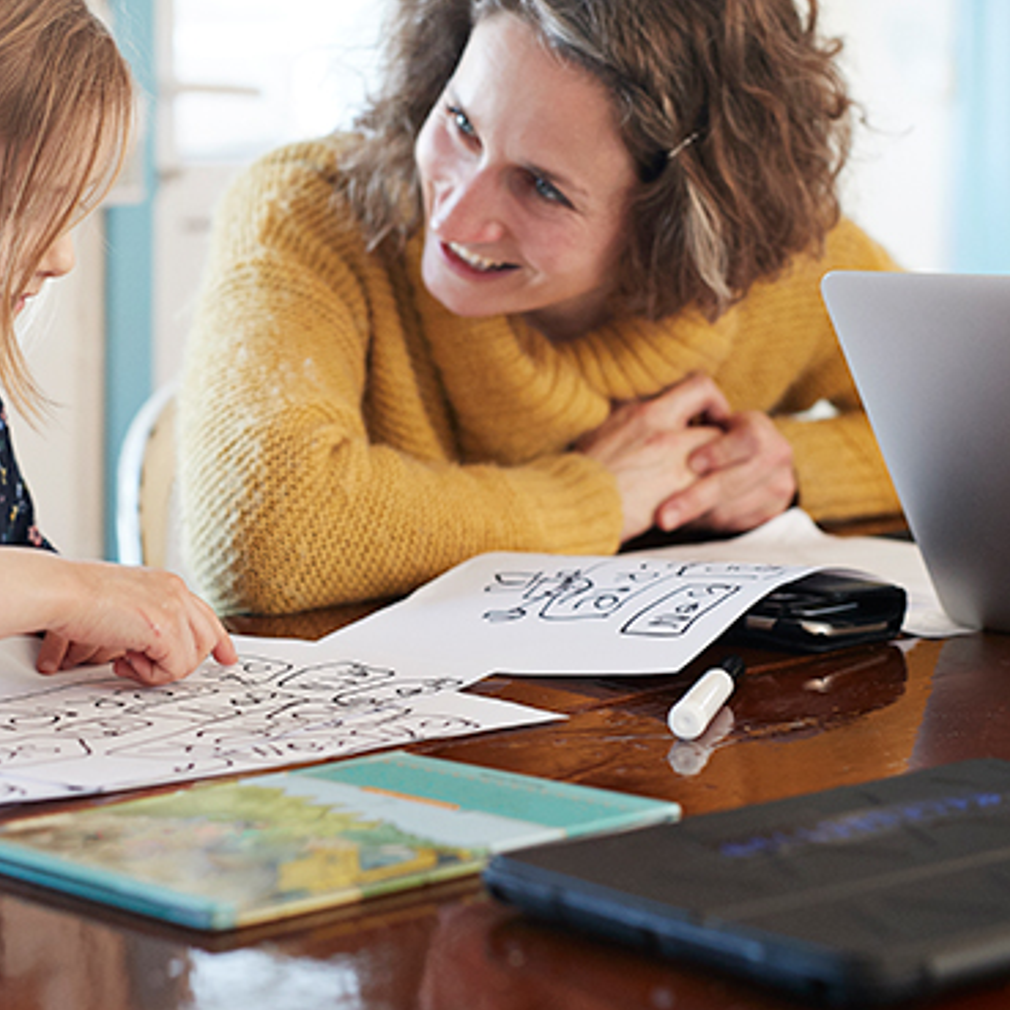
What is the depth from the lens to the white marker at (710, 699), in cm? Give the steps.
Edges: (740, 658), (674, 737)
True span parallel to the image plane ≈ 4.6 cm
Span in the image = √((740 − 674)² + (737 − 658)²) = 103 px
Focal length ≈ 1810 px
Depth = focal length × true span ÷ span in the image = 1810 × 4.6 ÷ 103 = 80.8 cm
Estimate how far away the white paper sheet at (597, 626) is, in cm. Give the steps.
Edges: (323, 645), (810, 569)
True span parallel to the image plane ≈ 28.2 cm
Span in the image = √((810 − 323)² + (645 − 569)²) = 493 px
Depth = focal length × true span ÷ span in the image = 1810 × 28.2 ÷ 493 = 103.5 cm
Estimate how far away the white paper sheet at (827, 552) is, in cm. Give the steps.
Edges: (675, 545), (967, 633)
True span parallel to the image plane ≈ 22.7 cm
Span in the image = √((967 − 675)² + (633 − 545)²) = 305 px
Depth = focal length × true span ÷ span in the image = 1810 × 22.7 ÷ 305 = 134.7 cm
